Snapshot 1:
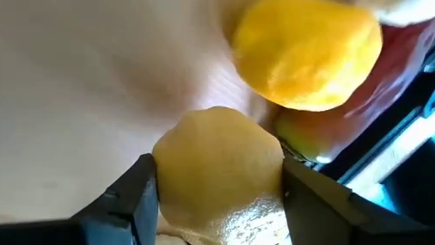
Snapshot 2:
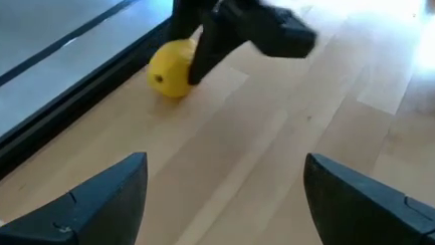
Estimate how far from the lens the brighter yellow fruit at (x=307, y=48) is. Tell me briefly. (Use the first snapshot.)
10.6 centimeters from the camera.
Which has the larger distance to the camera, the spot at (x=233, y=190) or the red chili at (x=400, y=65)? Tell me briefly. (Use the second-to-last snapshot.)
the red chili at (x=400, y=65)
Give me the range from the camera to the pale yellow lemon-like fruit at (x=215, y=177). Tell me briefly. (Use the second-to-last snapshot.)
That's 9.0 centimeters.
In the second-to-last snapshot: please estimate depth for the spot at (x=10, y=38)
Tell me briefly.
The camera is 8.8 centimeters from the spot at (x=10, y=38).
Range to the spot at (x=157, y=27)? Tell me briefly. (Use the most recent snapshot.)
Looks like 36.5 centimeters.
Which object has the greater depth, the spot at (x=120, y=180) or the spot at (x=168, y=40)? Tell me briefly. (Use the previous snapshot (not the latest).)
The spot at (x=168, y=40) lies farther out.
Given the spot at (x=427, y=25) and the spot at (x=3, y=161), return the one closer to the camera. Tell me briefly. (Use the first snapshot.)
The spot at (x=3, y=161), it seems.
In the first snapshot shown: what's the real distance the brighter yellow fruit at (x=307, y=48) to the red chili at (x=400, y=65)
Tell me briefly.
approx 8.2 centimeters
